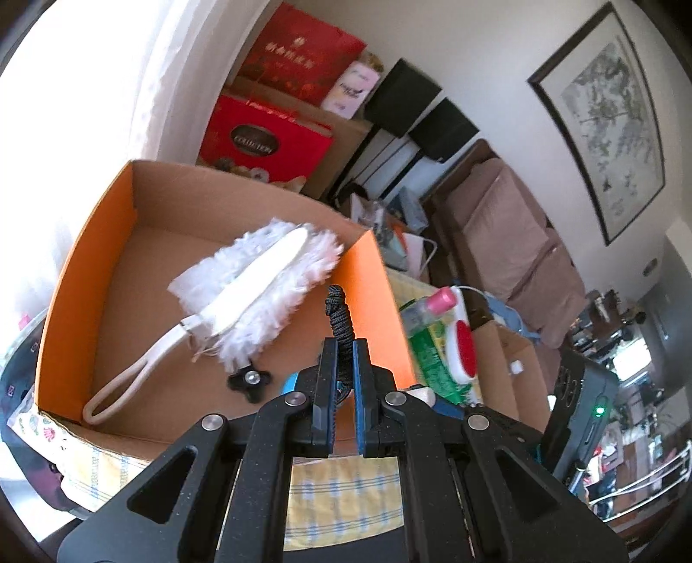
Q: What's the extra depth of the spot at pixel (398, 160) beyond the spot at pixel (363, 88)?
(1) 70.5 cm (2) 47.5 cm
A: 2
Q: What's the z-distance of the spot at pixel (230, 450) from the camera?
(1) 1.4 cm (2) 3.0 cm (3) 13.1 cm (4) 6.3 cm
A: 4
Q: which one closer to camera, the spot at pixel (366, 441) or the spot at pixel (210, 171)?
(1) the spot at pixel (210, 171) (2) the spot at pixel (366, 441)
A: 2
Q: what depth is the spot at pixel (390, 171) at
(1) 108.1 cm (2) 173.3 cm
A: 1
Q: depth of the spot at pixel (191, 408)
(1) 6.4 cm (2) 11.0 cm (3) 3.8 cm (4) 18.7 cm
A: 4
